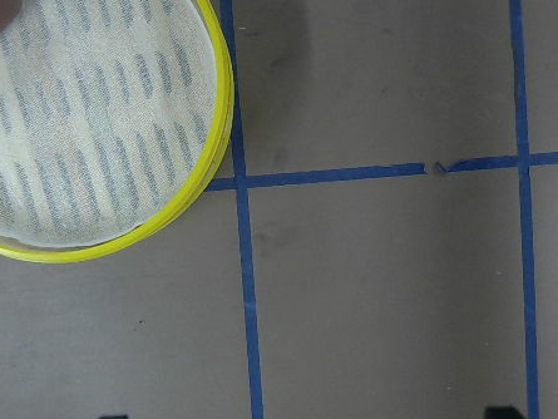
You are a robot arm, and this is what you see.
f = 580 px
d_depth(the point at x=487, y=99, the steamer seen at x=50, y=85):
0.083 m
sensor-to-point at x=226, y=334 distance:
0.487 m
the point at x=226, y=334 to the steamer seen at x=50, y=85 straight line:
0.239 m
